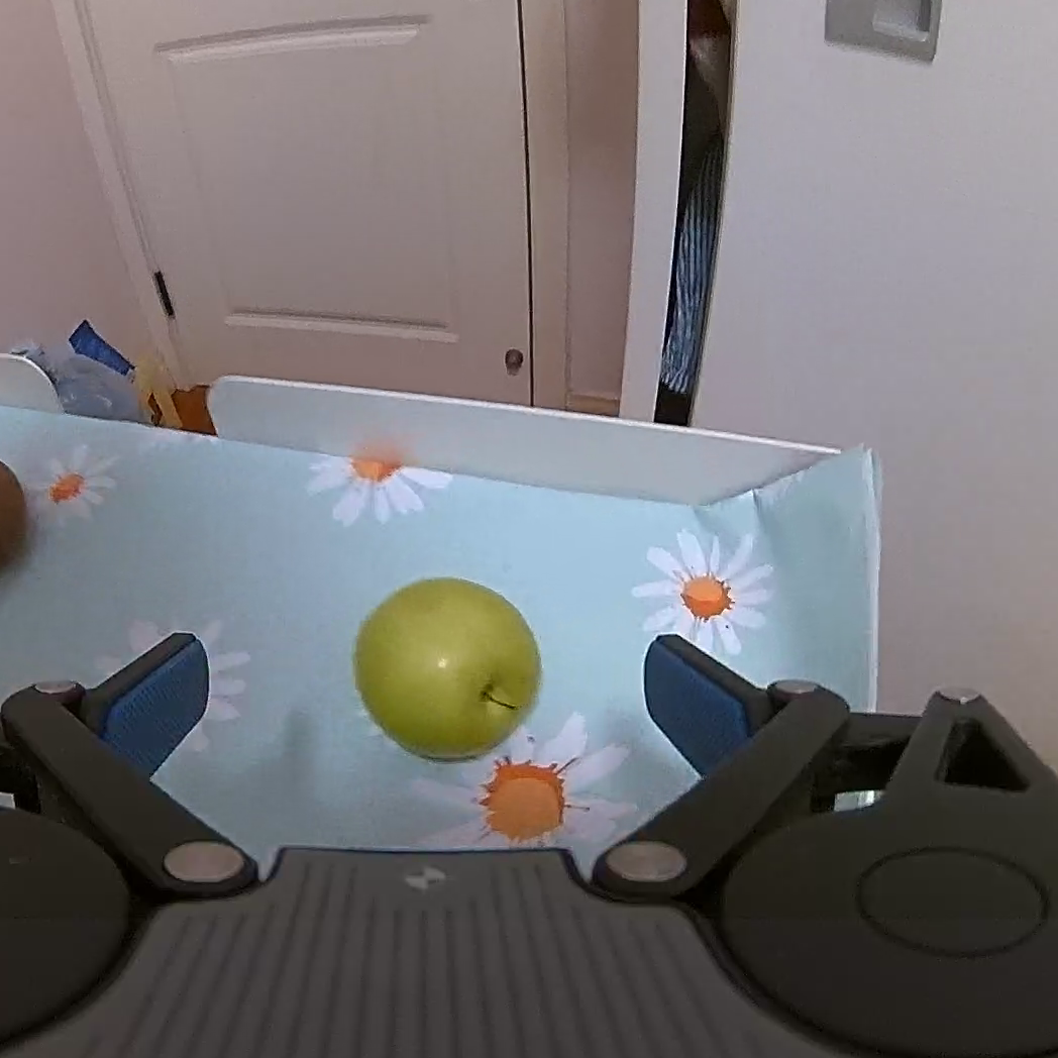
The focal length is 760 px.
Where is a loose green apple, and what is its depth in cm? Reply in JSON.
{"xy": [448, 668], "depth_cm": 20.4}
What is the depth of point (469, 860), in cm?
5.8
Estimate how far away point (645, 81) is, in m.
0.25
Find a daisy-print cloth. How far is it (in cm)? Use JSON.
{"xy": [231, 551], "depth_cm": 29.9}
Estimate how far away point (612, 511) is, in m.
0.29
